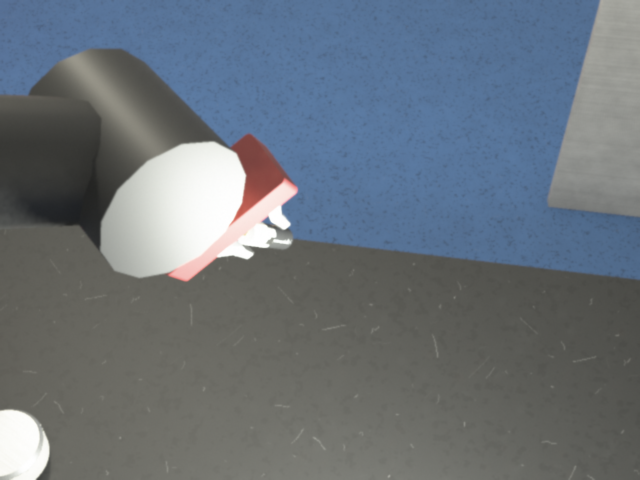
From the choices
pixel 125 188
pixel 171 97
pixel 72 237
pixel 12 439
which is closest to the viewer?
pixel 125 188

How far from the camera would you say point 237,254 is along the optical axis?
0.704 metres

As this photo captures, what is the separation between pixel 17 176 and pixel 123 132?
0.182 ft

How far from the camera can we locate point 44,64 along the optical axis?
259.9 cm

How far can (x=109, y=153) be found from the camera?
0.464m

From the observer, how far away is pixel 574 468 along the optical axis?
1.003 m

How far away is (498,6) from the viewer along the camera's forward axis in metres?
2.780

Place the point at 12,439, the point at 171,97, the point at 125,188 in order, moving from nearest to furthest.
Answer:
the point at 125,188 < the point at 171,97 < the point at 12,439

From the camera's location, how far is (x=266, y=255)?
1196 mm

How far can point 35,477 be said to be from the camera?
98.7cm

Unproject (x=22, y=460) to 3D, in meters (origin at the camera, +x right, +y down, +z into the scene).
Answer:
(-0.305, 0.226, 0.969)

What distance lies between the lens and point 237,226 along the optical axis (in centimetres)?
62.1

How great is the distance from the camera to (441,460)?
1009mm

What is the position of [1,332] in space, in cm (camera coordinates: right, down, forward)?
(-37.7, 10.9, 111.7)

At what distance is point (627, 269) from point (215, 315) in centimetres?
128.6

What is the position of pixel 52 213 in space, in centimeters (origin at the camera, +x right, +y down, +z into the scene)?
(-13.3, -1.3, 46.8)

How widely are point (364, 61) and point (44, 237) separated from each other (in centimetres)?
155.4

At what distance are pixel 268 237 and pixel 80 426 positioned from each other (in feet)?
1.450

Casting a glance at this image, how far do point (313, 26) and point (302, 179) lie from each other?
617 mm

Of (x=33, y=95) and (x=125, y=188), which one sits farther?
(x=33, y=95)

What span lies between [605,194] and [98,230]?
189.0 cm

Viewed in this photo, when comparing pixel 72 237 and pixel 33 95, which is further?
pixel 72 237
